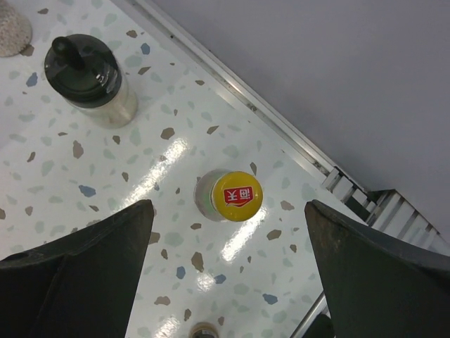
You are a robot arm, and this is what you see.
[request] Teleop check — nudging the hand 200 mm forward, would it still be short of the bottle at (x=81, y=68)? Return JSON.
[reply] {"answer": false}
[request] Tell me the sideways offset of the bottle at (x=81, y=68) relative to the end effector. Answer in millimetres. Return JSON. Count right as positive.
[reply] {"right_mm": -131}
